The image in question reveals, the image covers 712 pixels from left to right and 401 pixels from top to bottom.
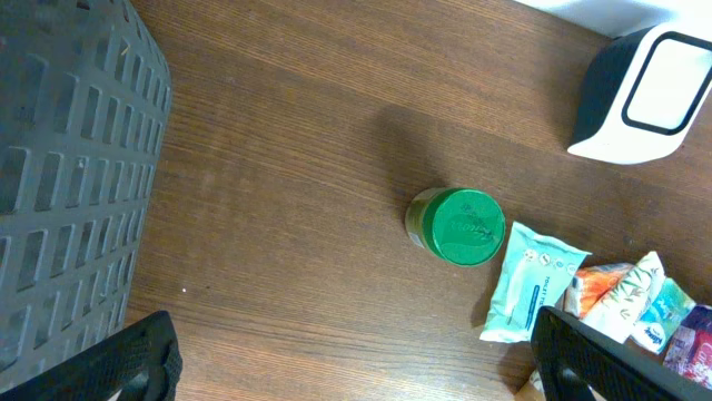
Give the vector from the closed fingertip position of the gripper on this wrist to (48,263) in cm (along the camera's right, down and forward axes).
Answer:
(-15.3, -0.3, 8.3)

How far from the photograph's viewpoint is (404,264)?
38.5 cm

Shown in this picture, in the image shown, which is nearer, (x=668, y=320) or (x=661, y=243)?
(x=668, y=320)

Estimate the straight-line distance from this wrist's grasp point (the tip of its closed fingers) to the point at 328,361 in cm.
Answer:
31.1

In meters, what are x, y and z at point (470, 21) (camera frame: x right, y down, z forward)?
(0.122, -0.194, 0.388)

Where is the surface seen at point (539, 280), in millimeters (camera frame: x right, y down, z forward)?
(191, 83, 378)

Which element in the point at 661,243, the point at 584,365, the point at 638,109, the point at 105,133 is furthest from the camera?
the point at 661,243

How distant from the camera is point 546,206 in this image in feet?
1.34

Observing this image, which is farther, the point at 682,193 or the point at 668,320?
the point at 682,193

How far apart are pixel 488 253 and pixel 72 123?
296 millimetres

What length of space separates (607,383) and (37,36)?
21.2cm

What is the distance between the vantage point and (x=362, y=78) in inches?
14.65

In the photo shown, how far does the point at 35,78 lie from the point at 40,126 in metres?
0.02

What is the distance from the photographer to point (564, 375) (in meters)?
0.08

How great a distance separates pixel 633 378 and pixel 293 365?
356 mm

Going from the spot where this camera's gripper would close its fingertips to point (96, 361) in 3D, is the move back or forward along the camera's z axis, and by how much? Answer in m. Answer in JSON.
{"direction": "back", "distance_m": 0.026}

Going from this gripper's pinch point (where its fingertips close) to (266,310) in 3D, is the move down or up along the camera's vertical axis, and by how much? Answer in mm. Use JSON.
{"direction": "down", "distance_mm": 76}

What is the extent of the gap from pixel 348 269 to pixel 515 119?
0.806 feet

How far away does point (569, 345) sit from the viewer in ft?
0.26

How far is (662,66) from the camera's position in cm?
33.1

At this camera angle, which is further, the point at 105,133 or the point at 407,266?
the point at 407,266

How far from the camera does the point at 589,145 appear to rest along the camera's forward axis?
0.38 m

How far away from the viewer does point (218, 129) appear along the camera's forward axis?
0.35 meters

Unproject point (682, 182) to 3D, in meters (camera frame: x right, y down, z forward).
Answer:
(0.396, -0.023, 0.435)

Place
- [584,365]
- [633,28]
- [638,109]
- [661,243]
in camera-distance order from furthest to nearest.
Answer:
[661,243] > [633,28] > [638,109] > [584,365]

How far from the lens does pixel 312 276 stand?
0.37 m

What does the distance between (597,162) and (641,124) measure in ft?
0.24
